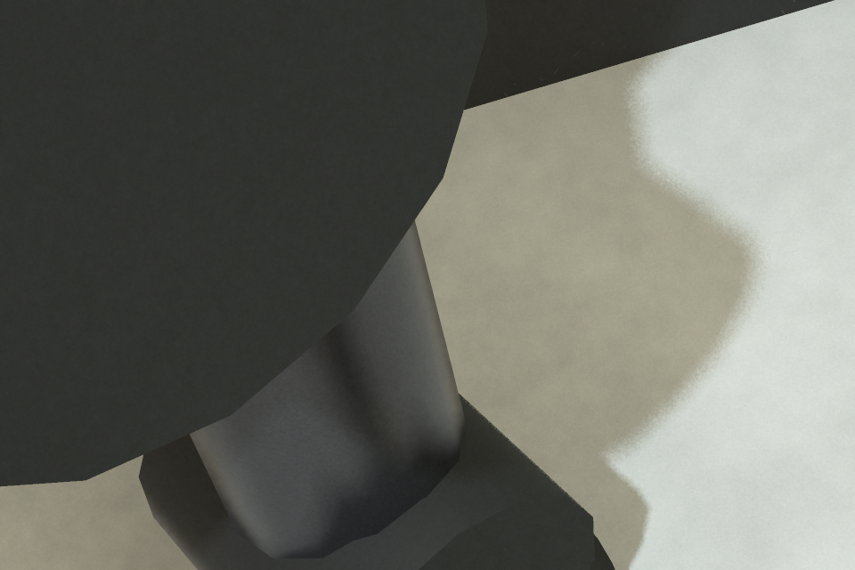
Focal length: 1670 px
Prompt: Which object lies further away from the lens, the surface at (175, 479) or the surface at (590, 498)?
Response: the surface at (590, 498)

Prompt: In terms of distance to the camera, which is greater: the surface at (495, 557) or the surface at (143, 512)?
Response: the surface at (143, 512)

Prompt: Is the surface at (354, 322) further back in the scene than the surface at (143, 141)? Reply YES or NO.
Response: YES

Prompt: How much distance lies between the surface at (596, 507) and the surface at (354, 322), point to point? A rough figure will do.
Response: 245 millimetres

Prompt: please estimate depth for the surface at (596, 507)
A rough figure will do.
Response: 576 millimetres

Prompt: Estimate how far the surface at (590, 498) lies from the surface at (143, 512) in the physical scene. A rough figure will do.
Response: 170 millimetres

